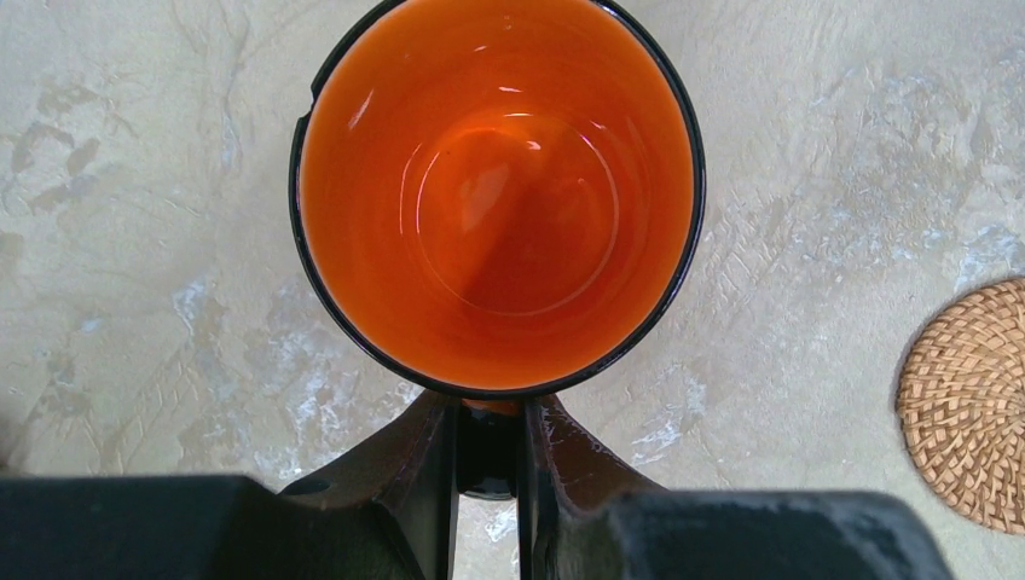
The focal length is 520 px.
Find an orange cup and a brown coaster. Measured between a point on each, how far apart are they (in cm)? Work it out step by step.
Orange cup: pixel (496, 196), depth ~ 15.4 cm
Brown coaster: pixel (962, 377), depth ~ 21.3 cm
Difference in the image plane ~ 20.1 cm
Depth difference = 21.3 - 15.4 = 5.9 cm
Straight-line distance = sqrt(difference in the image plane**2 + depth difference**2) = sqrt(20.1**2 + 5.9**2) = 20.9 cm
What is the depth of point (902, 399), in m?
0.215
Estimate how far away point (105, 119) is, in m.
0.224
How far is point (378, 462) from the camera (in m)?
0.081
